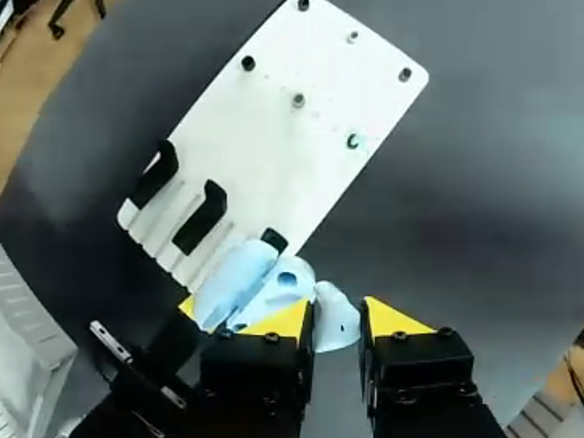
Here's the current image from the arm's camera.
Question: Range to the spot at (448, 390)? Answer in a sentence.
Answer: I'd estimate 6.9 centimeters.

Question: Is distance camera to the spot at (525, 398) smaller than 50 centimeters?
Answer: Yep

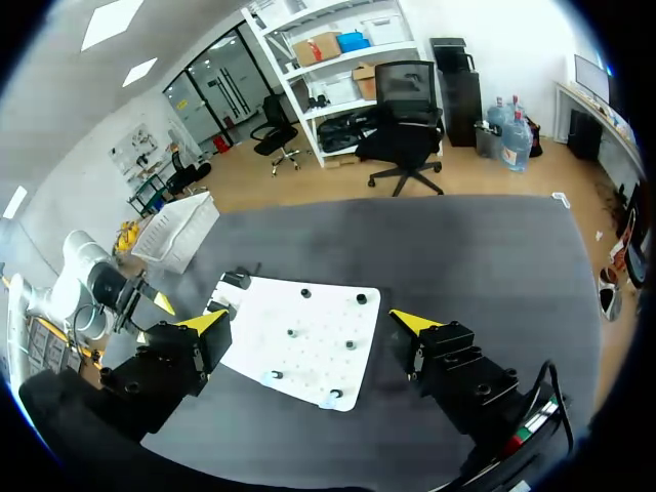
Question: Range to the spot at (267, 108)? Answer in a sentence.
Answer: I'd estimate 198.9 centimeters.

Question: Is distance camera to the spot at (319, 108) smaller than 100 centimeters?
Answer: Nope

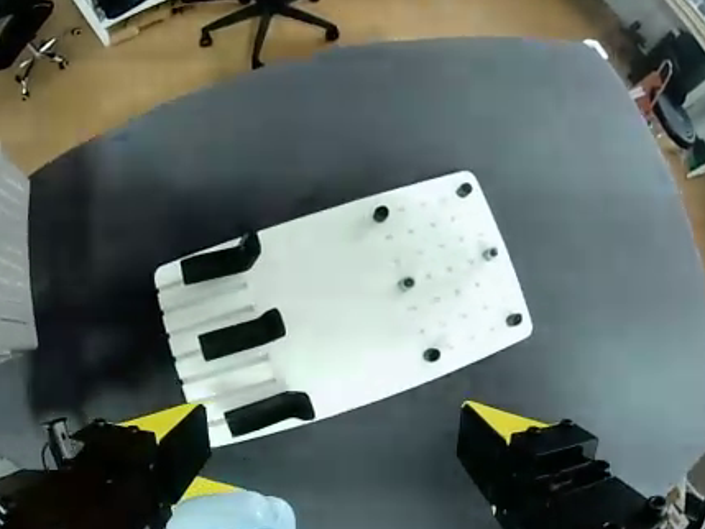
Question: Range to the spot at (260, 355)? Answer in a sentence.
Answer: I'd estimate 25.7 centimeters.

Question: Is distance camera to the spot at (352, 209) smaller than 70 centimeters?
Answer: Yep

